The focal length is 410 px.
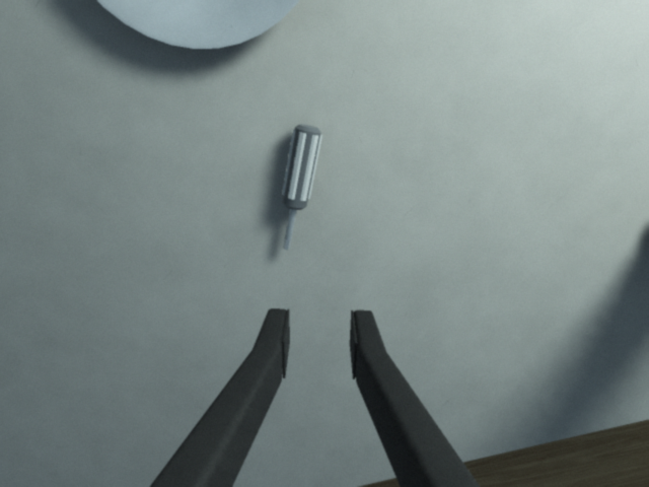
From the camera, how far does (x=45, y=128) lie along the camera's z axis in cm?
34.9

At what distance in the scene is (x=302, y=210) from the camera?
38.7 centimetres

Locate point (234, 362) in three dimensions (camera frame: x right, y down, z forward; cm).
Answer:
(-9.7, 12.9, 44.8)

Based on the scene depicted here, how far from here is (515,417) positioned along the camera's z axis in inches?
19.60

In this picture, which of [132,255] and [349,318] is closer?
[132,255]

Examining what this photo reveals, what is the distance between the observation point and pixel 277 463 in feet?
1.664

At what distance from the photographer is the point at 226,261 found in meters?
0.403

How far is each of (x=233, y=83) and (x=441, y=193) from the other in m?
0.208

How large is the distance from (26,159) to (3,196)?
0.141 feet

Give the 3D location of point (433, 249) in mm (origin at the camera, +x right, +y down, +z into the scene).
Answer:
(107, 5, 409)

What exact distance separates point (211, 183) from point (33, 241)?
0.582 ft

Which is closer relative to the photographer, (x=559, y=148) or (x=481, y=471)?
(x=559, y=148)

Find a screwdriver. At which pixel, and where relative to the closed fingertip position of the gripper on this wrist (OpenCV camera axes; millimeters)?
[299,172], offset (-19, -90, 198)

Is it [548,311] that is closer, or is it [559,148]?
[559,148]

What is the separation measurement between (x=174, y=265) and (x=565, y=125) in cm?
38.2

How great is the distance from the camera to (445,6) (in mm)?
329

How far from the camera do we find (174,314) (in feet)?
1.385

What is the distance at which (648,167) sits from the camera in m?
0.388
